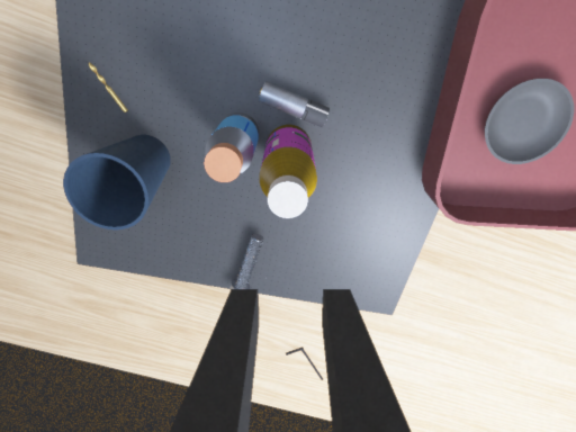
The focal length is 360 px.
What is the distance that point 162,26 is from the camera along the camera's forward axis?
1.126 ft

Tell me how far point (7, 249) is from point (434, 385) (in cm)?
64.5

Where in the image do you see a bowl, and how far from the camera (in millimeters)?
(529, 120), 374 millimeters

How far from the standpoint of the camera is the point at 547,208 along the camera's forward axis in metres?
0.42

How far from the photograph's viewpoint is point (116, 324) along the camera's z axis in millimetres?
520

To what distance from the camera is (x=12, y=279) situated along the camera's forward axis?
0.48 metres

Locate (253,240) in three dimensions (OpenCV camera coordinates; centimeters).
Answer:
(-4.1, 2.9, 43.0)

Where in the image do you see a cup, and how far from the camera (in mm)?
[114,183], 371 mm

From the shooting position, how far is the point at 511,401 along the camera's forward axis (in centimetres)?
58.9

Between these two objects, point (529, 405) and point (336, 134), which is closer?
point (336, 134)

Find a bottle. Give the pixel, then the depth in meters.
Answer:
(288, 171), 0.283 meters

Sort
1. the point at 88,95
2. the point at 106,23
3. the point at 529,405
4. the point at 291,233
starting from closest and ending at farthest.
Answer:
the point at 106,23 → the point at 88,95 → the point at 291,233 → the point at 529,405

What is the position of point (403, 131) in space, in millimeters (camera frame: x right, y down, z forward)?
(124, -91, 387)

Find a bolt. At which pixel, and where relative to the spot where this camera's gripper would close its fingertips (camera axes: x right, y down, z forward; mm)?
(248, 262), offset (-50, 33, 343)

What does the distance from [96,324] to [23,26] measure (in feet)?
1.25

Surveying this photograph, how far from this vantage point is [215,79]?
36.4 cm

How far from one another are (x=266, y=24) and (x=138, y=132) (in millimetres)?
174

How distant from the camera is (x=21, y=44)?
353 millimetres

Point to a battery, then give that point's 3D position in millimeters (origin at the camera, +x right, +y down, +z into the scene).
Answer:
(294, 104), at (6, -110, 355)

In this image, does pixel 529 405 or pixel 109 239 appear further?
pixel 529 405

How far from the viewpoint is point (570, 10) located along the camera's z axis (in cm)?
33.2

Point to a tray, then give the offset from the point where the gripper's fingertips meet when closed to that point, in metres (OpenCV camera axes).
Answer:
(500, 68), offset (0.208, -0.170, 0.255)

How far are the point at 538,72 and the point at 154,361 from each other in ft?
2.02
